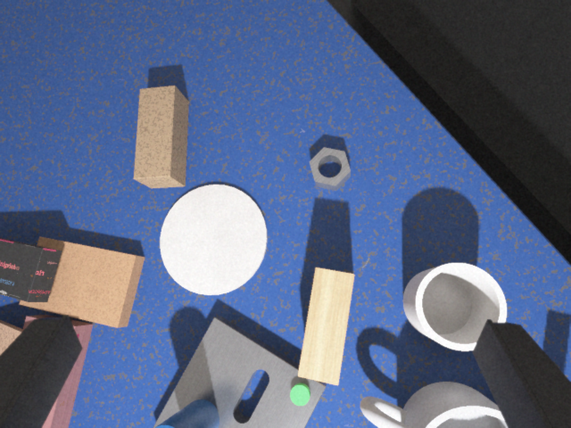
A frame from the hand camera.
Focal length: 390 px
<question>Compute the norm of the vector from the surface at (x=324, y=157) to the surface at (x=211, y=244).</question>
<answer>approximately 5.1 in</answer>
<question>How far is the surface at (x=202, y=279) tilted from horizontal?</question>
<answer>approximately 0 deg</answer>
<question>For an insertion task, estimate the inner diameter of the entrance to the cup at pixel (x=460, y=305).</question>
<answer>approximately 1.9 in</answer>
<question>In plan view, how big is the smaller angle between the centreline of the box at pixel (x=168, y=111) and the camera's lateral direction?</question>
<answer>approximately 89 deg</answer>
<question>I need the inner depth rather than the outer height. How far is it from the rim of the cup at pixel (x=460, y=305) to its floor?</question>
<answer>approximately 2.4 in</answer>
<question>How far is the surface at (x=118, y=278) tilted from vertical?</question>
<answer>approximately 90 deg</answer>
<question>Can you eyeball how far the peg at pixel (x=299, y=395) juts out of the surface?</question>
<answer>approximately 0.3 in</answer>
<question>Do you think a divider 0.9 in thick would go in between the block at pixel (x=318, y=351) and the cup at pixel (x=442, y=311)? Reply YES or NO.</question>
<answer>YES</answer>
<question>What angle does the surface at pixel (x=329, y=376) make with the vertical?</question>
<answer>approximately 90 deg</answer>
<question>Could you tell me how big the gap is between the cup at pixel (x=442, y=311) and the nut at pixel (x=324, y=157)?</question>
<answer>approximately 3.9 in</answer>
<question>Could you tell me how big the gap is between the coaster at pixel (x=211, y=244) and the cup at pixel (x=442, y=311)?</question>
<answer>approximately 4.9 in</answer>
